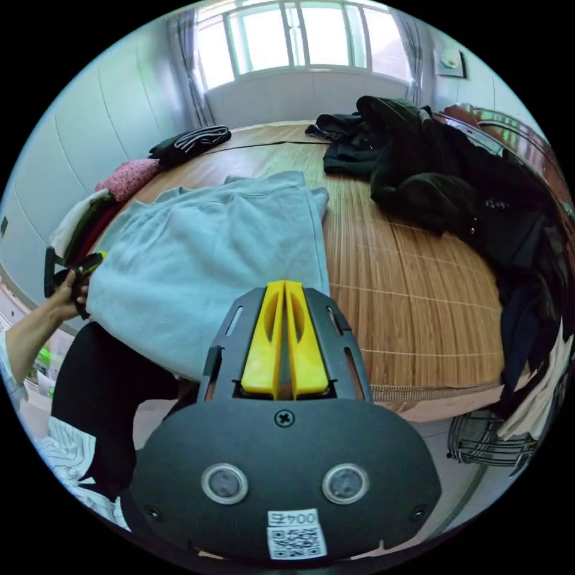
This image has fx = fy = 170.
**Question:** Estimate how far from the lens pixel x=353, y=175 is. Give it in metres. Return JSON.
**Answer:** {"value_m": 0.302}

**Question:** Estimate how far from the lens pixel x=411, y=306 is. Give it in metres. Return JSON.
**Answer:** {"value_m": 0.147}

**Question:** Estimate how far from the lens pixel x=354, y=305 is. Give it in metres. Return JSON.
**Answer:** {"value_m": 0.155}

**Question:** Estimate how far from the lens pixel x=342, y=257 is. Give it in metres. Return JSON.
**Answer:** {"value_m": 0.187}

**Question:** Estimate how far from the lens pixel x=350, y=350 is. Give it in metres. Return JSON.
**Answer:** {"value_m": 0.072}

